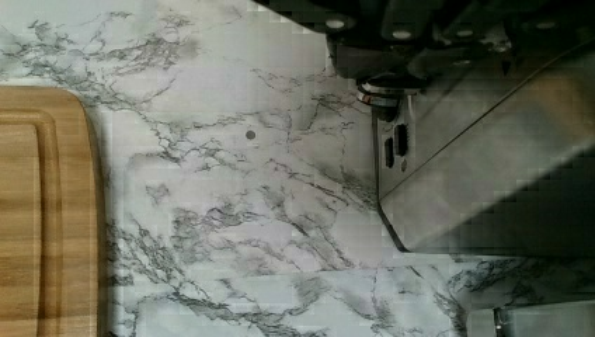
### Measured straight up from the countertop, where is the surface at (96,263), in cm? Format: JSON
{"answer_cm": 1.9}

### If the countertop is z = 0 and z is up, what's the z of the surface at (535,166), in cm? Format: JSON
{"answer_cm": 13.3}

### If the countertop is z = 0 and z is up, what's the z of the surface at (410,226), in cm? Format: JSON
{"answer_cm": 4.7}

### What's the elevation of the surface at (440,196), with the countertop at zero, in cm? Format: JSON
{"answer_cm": 8.3}

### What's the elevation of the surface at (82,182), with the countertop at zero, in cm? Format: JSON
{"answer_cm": 1.9}

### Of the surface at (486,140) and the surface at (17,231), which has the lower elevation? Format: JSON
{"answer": "surface at (17,231)"}

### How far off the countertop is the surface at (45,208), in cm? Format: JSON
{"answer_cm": 1.8}

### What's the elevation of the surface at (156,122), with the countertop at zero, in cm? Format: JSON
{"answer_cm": 0.0}

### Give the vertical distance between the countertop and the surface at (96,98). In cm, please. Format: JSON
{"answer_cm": 0.0}

